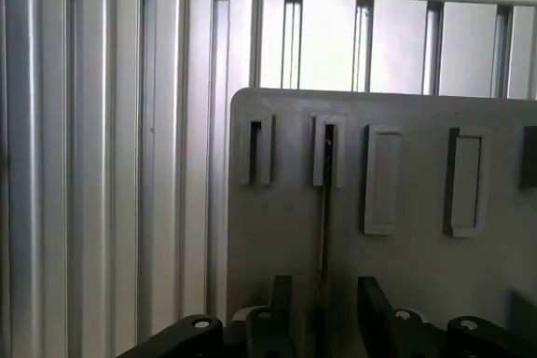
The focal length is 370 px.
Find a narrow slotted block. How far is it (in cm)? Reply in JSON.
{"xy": [384, 138], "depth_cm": 19.2}
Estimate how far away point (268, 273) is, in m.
0.204
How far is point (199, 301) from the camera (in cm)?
21.2
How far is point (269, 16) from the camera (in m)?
0.203
